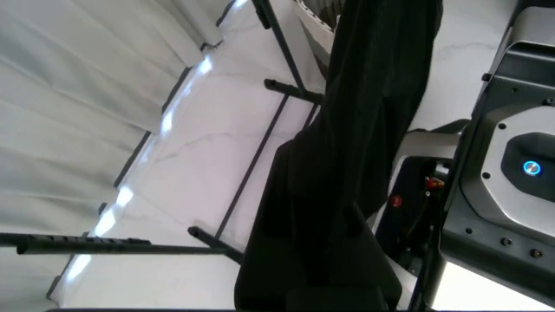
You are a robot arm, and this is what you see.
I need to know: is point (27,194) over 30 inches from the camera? yes
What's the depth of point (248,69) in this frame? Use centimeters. 136.8 centimeters
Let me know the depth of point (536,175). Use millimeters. 300 millimeters
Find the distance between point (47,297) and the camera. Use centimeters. 128.1 centimeters
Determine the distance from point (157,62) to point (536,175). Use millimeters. 1425 millimeters
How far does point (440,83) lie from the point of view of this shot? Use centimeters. 106.3 centimeters
